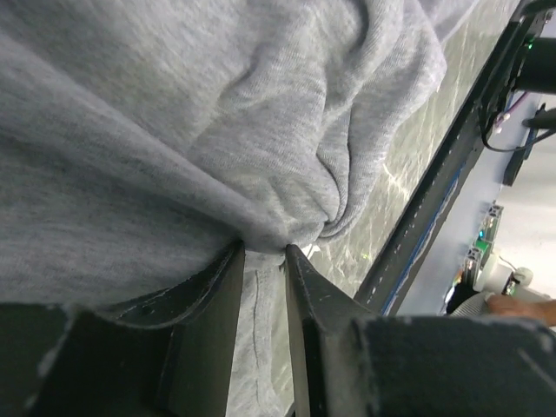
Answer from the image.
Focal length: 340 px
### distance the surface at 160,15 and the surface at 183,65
0.014 metres

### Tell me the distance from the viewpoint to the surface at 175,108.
0.100 metres

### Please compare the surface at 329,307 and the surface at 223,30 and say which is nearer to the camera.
the surface at 329,307

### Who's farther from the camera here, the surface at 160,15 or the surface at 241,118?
the surface at 241,118

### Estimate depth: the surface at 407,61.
0.133 metres

